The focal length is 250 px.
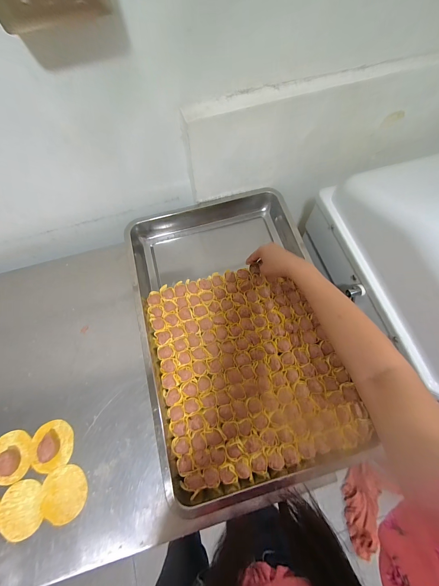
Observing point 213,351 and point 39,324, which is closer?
point 213,351

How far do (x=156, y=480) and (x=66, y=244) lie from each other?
56.2cm

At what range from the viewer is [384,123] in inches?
21.71

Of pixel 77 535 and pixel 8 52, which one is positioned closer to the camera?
pixel 8 52

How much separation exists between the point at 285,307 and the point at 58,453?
20.33 inches

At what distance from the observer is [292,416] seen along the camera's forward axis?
46.0cm

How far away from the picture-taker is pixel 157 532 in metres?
0.419

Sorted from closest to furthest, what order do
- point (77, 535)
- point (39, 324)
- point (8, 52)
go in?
point (8, 52) → point (77, 535) → point (39, 324)

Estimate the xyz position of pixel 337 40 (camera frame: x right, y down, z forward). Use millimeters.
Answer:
(203, -434, 433)

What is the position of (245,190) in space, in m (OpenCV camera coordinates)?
(0.063, -0.250, 0.609)

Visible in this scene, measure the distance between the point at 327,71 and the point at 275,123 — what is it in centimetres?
12.9

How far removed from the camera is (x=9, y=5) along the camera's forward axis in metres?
0.258

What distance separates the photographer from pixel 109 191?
1.800 ft

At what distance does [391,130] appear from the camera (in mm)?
571

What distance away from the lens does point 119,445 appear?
472 millimetres

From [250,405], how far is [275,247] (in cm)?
29.8

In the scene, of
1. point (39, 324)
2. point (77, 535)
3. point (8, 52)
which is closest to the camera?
point (8, 52)

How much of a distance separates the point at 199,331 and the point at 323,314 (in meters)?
0.243

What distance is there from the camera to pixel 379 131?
1.845 ft

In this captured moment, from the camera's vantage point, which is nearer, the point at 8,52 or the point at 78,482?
the point at 8,52

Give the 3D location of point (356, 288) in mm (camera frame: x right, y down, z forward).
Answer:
(286, -10, 524)

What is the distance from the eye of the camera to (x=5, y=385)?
0.508 metres

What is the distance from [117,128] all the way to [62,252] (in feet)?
1.163
